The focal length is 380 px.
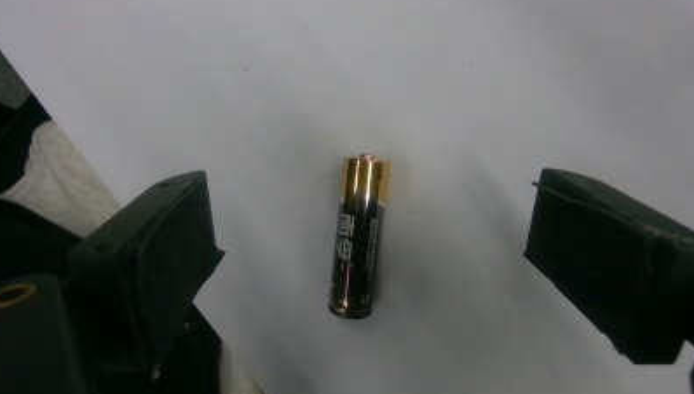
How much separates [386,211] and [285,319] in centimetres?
5.2

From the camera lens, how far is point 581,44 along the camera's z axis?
113mm

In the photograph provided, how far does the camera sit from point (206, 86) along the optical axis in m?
0.13

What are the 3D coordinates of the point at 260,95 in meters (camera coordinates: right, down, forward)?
(-0.029, -0.034, 0.128)

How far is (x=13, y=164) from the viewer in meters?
0.33

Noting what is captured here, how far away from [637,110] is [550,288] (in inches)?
2.32

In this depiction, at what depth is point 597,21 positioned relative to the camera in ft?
0.37

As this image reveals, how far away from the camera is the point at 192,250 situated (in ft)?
0.28

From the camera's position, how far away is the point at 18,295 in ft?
0.20

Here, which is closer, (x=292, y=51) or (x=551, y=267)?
(x=551, y=267)

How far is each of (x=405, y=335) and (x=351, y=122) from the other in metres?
0.07

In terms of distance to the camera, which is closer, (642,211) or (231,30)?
(642,211)

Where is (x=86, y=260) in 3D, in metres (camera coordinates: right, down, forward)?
(-0.042, 0.010, 0.060)

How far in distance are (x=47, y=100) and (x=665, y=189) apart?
0.21m

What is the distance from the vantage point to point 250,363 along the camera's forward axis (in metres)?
0.14

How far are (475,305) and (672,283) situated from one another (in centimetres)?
6.5

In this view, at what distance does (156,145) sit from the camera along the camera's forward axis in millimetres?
134

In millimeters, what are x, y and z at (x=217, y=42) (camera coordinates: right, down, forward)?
(-44, -53, 129)

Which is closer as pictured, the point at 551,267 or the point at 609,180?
the point at 551,267

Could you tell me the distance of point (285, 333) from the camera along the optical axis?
13.2cm

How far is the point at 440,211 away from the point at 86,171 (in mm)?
252
